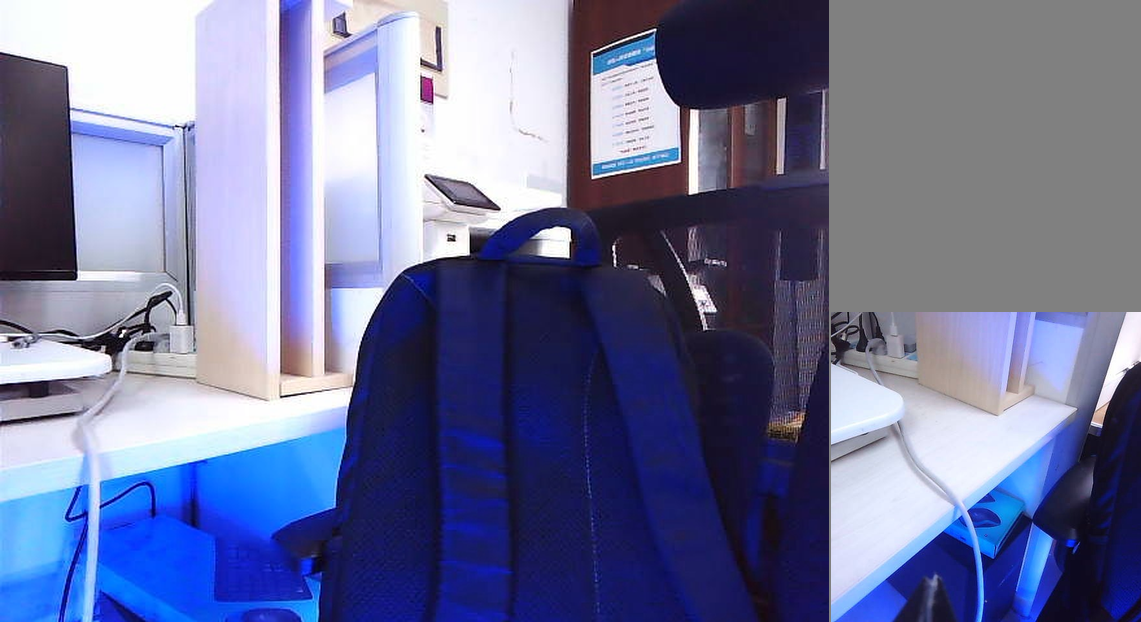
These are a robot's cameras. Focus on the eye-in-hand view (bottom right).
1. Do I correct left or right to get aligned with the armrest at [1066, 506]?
right
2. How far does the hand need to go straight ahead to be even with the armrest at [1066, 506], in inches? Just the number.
12
